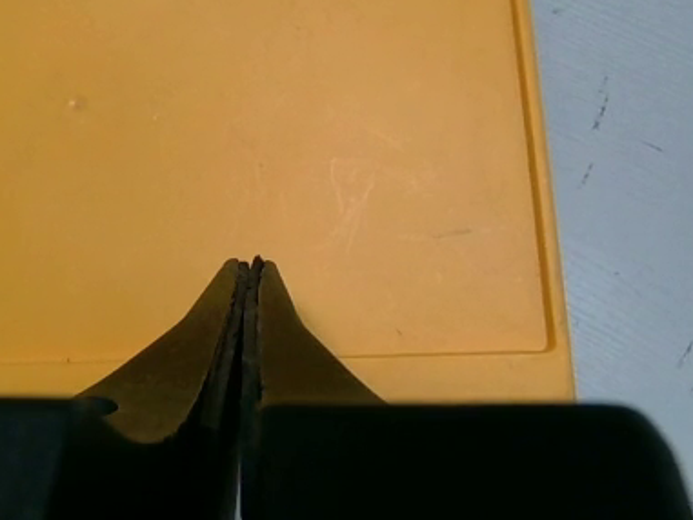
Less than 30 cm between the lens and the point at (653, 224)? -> nope
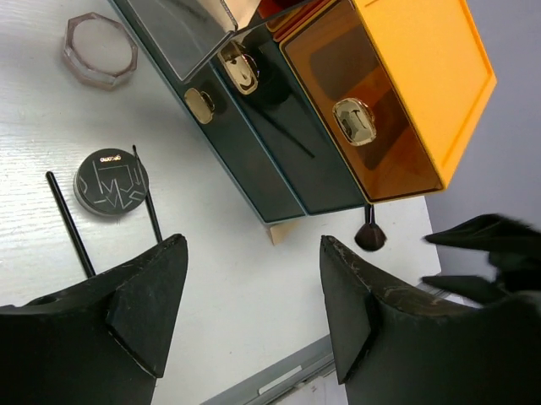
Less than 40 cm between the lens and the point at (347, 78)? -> yep
